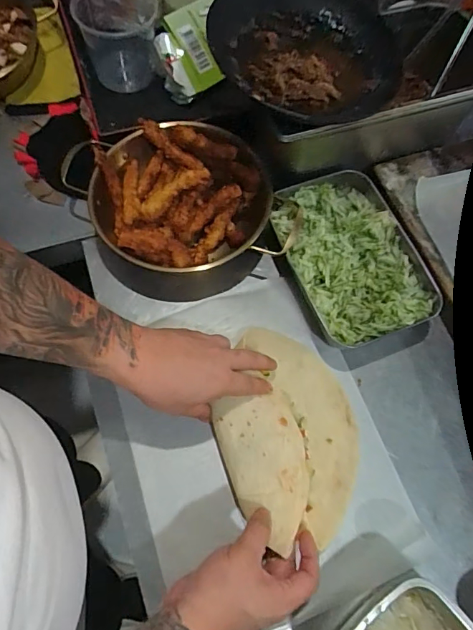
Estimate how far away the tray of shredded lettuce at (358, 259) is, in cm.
55.2
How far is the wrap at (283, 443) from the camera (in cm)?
48.0
